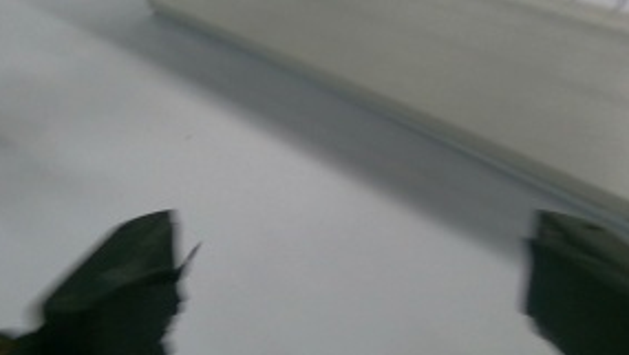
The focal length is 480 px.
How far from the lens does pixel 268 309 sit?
0.20 m

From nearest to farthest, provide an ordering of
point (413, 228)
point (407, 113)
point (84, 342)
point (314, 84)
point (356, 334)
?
point (84, 342) < point (356, 334) < point (413, 228) < point (407, 113) < point (314, 84)

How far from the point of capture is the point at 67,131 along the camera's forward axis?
284 mm

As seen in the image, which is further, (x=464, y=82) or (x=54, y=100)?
(x=54, y=100)

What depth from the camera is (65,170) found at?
0.858 ft

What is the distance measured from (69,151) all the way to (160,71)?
0.270 ft

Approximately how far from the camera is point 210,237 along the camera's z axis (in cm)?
22.4

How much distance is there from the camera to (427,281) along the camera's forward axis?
0.20 metres

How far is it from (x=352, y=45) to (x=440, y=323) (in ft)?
0.59

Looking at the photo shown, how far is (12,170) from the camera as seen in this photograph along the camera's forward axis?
264 mm

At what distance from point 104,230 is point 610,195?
0.757 ft

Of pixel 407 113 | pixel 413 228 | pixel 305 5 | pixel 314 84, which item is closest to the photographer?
pixel 413 228

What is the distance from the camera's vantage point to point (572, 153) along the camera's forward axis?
0.730 ft

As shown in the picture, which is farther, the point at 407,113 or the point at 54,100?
the point at 54,100

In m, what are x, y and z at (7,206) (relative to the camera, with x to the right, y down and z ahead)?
(-0.159, 0.015, 0.245)

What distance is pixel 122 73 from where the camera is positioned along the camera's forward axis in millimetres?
323

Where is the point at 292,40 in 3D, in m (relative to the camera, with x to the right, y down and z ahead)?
(-0.014, -0.085, 0.307)

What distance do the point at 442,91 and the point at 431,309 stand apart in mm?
123

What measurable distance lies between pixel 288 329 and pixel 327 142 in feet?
0.36

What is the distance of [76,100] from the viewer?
305mm

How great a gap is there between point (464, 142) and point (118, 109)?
0.20m

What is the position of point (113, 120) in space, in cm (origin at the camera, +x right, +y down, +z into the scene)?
(-12.0, -3.4, 28.9)

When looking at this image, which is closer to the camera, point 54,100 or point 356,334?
point 356,334
